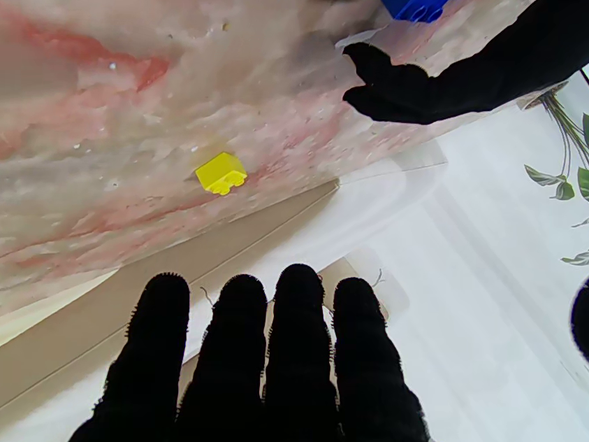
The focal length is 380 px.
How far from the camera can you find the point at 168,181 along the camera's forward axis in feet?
1.04

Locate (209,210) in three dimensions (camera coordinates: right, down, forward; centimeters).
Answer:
(-9.9, -1.2, 44.5)

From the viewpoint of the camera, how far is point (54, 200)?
257 mm

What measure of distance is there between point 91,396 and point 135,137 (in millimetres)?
327

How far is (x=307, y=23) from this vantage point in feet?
0.71

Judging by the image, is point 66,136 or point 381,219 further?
point 381,219

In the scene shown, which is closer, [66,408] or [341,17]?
[341,17]

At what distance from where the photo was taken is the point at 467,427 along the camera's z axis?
0.54m

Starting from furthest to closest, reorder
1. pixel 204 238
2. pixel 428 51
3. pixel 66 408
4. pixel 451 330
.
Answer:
pixel 451 330 > pixel 204 238 > pixel 66 408 > pixel 428 51

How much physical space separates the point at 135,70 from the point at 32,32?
48 millimetres

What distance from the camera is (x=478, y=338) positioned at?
604 mm

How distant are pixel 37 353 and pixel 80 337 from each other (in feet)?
0.15

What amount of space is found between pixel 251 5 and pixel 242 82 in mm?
61

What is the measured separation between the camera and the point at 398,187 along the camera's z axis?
26.93 inches

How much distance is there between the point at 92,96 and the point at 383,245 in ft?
1.69

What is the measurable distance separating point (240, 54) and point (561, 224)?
2.592 ft

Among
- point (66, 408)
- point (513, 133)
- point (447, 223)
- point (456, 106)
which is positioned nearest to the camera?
point (456, 106)

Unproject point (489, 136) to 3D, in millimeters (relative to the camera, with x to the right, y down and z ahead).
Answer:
(406, -175, 792)

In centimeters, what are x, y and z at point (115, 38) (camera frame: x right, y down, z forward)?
(-7.5, -7.6, 16.2)

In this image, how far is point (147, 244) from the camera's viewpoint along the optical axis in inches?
17.48

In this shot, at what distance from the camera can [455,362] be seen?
575 millimetres

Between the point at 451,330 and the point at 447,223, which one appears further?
the point at 447,223

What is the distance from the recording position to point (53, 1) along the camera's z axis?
13.5cm
